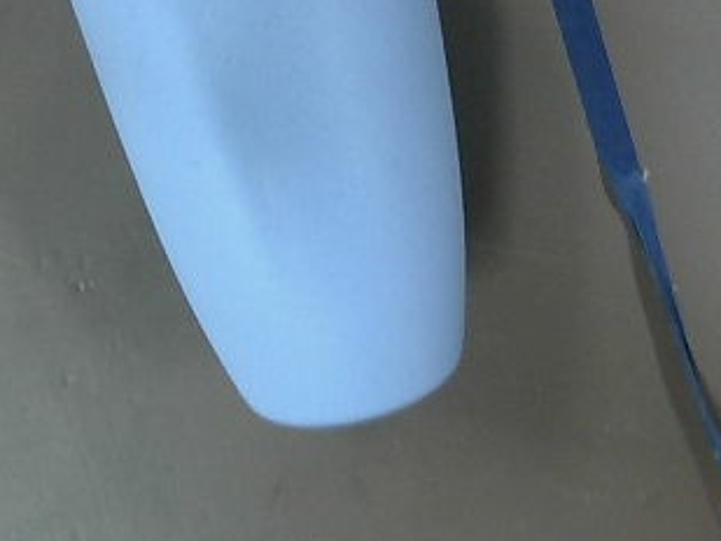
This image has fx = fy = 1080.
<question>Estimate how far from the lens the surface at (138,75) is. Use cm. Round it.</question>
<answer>about 22cm</answer>
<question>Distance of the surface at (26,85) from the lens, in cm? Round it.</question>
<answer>about 27cm</answer>
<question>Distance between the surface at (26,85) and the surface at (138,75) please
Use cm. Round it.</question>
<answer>about 6cm</answer>
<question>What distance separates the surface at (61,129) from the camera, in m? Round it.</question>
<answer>about 0.27m</answer>
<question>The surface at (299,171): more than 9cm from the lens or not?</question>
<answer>yes</answer>
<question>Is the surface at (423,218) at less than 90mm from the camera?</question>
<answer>no</answer>
